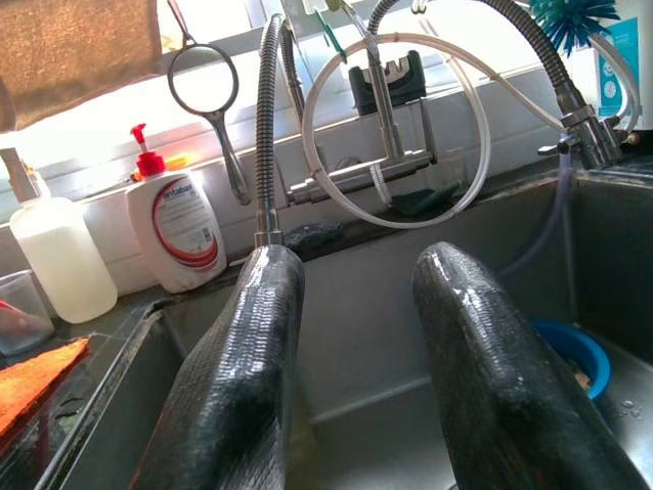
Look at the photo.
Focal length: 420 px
Find the distance between the spot at pixel (134,163) and the camera. Roughly is fine. Answer in a sentence.
Relative to the camera, the spot at pixel (134,163) sits at a depth of 23 in.

Find the distance between the spot at pixel (375,440) and the camera. Roughly is fine. Answer in a sentence.
Relative to the camera, the spot at pixel (375,440) sits at a depth of 20 in.

Find the distance between the spot at pixel (379,159) and the camera. Roughly is fine. Answer in a sentence.
Relative to the camera, the spot at pixel (379,159) sits at a depth of 21 in.

Find the distance between the spot at pixel (369,332) and the camera. Roughly is fine. Answer in a sentence.
Relative to the camera, the spot at pixel (369,332) sits at a depth of 21 in.

